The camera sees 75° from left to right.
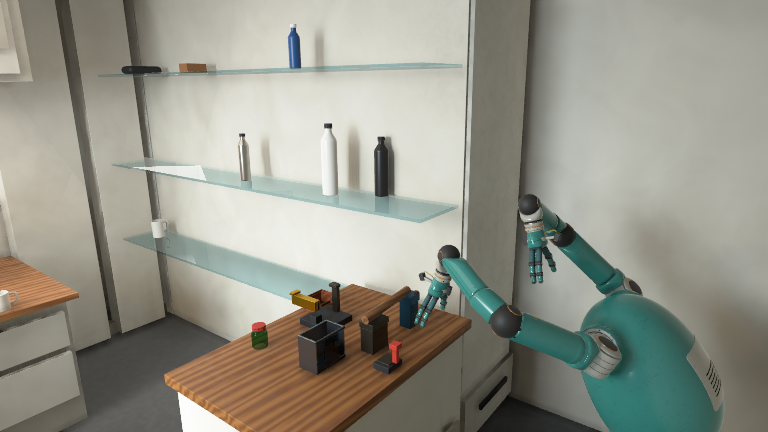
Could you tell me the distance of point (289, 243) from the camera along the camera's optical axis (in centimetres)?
293.7

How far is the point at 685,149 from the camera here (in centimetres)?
213.2

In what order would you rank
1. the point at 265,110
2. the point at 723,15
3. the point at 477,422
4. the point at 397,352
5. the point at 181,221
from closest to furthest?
the point at 397,352 < the point at 723,15 < the point at 477,422 < the point at 265,110 < the point at 181,221

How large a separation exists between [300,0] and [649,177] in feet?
6.118

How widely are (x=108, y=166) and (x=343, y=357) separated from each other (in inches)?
98.92

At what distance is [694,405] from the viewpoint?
1.442 m

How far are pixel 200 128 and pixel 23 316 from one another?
1.445 m

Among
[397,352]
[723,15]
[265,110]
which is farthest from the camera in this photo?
[265,110]

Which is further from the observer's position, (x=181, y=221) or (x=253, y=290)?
(x=181, y=221)

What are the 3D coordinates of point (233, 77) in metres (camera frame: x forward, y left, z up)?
(2.926, 0.886, 0.815)

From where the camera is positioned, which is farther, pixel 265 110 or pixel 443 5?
pixel 265 110

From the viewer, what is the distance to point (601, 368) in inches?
56.53

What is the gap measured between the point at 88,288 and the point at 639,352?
11.243 feet

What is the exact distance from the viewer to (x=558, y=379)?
272.1 centimetres

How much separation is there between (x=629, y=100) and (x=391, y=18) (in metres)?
1.121

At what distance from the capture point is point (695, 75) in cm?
205.5

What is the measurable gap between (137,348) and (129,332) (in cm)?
29.3

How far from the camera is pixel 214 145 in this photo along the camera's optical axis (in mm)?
3183

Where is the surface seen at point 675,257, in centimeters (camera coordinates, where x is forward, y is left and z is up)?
(224.3, -131.5, -18.7)

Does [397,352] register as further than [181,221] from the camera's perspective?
No

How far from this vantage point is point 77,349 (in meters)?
3.448

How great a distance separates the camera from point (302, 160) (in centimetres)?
272.0

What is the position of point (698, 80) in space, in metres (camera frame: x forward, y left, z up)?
(2.052, -1.298, 0.559)
